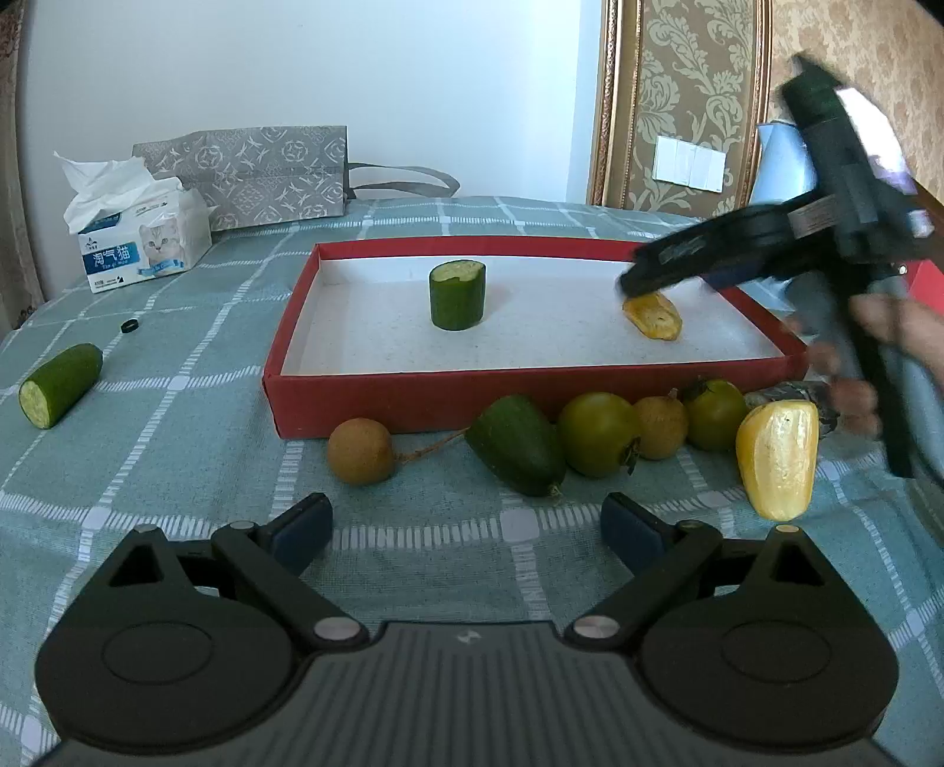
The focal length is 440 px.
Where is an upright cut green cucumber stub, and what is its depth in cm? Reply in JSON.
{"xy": [458, 295], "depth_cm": 26.1}
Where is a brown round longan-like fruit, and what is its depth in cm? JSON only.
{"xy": [360, 452], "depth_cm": 16.4}
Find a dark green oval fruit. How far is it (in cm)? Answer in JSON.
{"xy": [517, 452], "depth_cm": 16.5}
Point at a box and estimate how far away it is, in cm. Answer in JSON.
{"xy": [536, 383], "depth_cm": 18.5}
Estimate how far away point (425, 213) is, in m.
0.536
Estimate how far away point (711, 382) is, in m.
0.192
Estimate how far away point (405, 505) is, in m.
0.165
